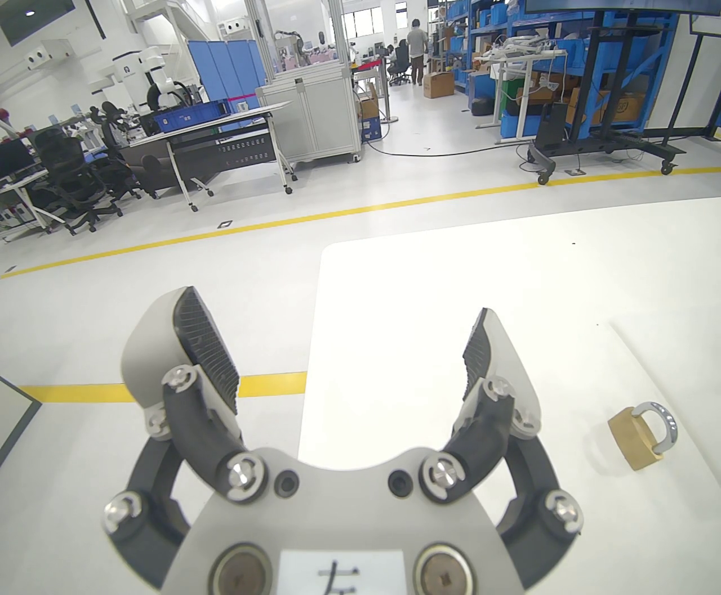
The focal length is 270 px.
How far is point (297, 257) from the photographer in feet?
6.18

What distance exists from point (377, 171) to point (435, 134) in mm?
1185

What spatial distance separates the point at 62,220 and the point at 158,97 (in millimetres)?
2078

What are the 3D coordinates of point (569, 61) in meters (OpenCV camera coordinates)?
(1.931, -2.081, 2.129)

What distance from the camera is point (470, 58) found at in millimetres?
4377

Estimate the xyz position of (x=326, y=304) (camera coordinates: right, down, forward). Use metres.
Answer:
(-0.035, 0.010, 0.405)

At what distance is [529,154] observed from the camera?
2226 millimetres

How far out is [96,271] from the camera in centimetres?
232.1

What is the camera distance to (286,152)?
307.6 cm

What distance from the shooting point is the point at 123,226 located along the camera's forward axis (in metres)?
2.96

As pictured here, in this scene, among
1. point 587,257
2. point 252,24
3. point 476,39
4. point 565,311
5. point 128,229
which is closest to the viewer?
point 565,311

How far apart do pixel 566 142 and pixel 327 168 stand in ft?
7.28

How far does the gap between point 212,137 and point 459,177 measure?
7.956 ft

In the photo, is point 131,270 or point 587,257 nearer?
point 587,257

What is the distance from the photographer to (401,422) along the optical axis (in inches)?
10.79

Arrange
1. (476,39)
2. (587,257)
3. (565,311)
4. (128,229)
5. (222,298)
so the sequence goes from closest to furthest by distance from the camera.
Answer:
(565,311), (587,257), (222,298), (128,229), (476,39)

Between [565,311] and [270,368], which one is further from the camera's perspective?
[270,368]

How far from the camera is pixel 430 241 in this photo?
0.47 metres

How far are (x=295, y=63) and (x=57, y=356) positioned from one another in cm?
324.2

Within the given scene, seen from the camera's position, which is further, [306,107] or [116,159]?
[116,159]

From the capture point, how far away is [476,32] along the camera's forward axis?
3940 mm

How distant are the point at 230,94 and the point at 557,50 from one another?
607.6 cm

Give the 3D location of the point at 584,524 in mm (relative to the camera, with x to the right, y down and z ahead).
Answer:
(186, 180, 191)
